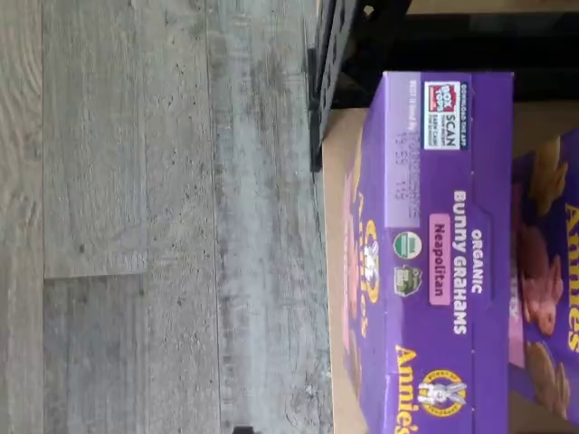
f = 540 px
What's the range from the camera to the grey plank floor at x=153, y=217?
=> 462 mm.
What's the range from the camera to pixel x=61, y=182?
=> 463 mm.
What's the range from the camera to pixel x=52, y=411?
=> 442 mm.
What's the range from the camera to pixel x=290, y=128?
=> 475 mm.
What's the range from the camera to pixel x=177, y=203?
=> 464 mm.
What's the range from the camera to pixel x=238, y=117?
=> 475 mm.
